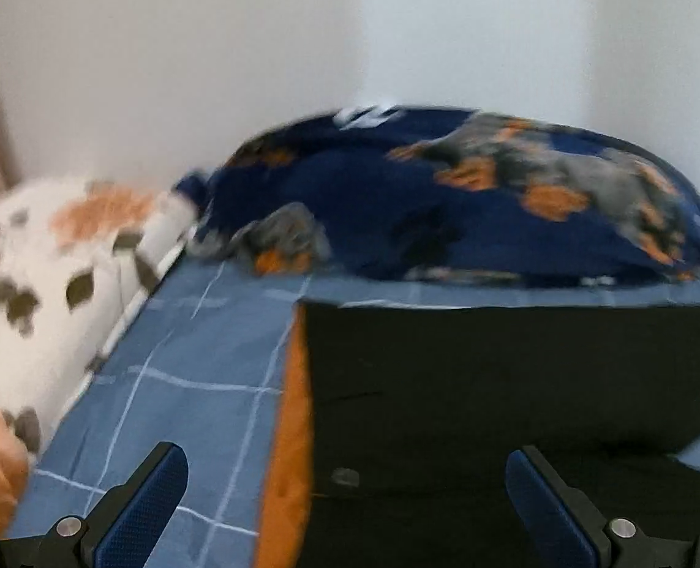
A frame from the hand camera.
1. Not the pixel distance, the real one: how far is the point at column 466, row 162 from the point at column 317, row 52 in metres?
0.268 m
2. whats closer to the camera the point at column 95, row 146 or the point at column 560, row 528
the point at column 560, row 528
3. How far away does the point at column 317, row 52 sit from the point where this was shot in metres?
0.469 m
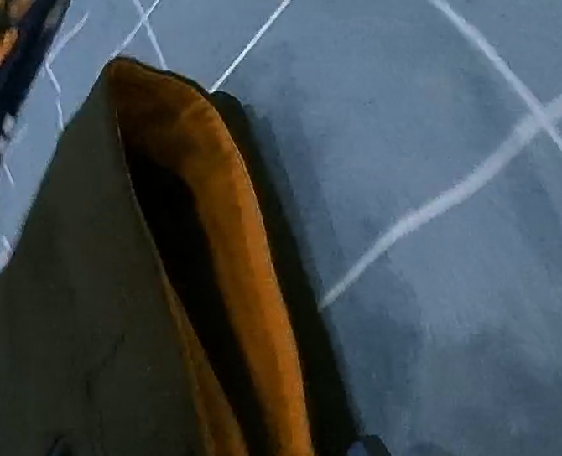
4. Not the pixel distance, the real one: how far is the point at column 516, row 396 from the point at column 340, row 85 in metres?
0.122 m
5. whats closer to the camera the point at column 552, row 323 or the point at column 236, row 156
the point at column 552, row 323
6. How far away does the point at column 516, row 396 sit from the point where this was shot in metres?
0.117 m
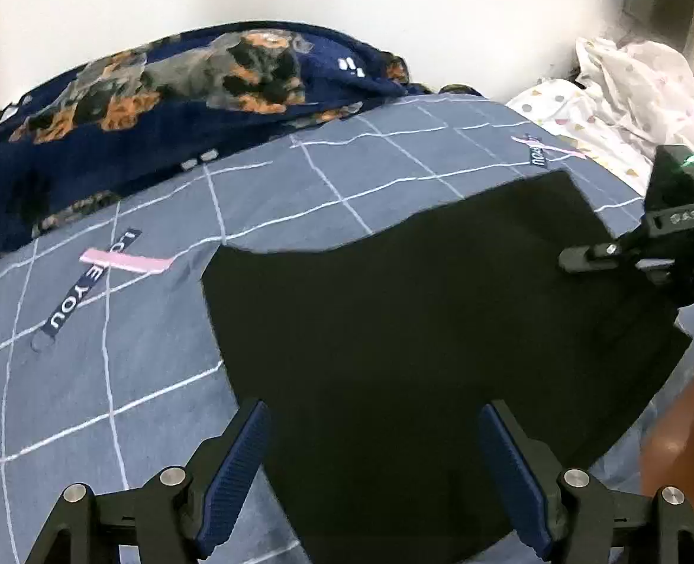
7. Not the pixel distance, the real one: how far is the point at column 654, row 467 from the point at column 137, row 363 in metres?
0.394 m
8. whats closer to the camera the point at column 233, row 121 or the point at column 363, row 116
the point at column 233, row 121
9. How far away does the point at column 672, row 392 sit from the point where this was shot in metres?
0.212 m
